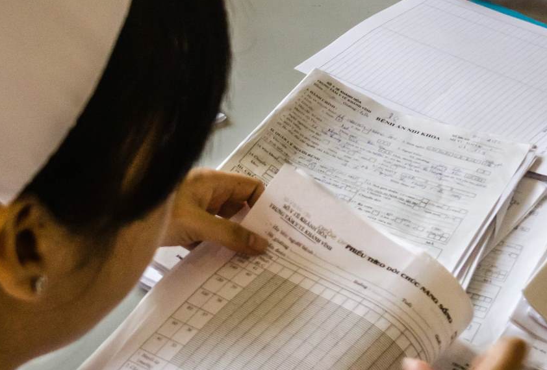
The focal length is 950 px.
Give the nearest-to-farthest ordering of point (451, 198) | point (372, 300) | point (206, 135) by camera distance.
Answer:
point (206, 135) → point (372, 300) → point (451, 198)

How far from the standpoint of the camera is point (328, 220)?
2.78 ft

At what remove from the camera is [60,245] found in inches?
21.0

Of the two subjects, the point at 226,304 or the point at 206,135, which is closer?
the point at 206,135

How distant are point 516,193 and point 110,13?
565mm

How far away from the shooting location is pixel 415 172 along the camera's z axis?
0.95m

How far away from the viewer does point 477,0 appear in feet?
4.06

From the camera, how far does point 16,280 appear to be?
20.6 inches

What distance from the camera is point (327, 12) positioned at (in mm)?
1216

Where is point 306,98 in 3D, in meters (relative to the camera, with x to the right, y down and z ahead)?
(0.04, -0.09, 1.04)

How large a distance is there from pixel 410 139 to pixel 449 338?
0.97ft

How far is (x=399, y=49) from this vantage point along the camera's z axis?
1134 millimetres

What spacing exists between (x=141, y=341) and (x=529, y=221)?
15.3 inches

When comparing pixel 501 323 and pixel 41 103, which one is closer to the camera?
pixel 41 103

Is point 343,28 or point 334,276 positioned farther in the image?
point 343,28

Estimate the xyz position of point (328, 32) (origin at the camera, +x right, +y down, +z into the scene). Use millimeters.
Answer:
(68, -189, 1178)

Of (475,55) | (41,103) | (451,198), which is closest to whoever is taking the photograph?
(41,103)

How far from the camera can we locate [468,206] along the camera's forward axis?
2.96 ft

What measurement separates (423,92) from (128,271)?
53cm

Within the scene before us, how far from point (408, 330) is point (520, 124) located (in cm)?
36

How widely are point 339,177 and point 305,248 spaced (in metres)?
0.14

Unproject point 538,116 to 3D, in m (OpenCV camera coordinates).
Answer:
(0.29, -0.07, 1.02)

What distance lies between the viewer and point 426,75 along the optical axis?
3.57 feet
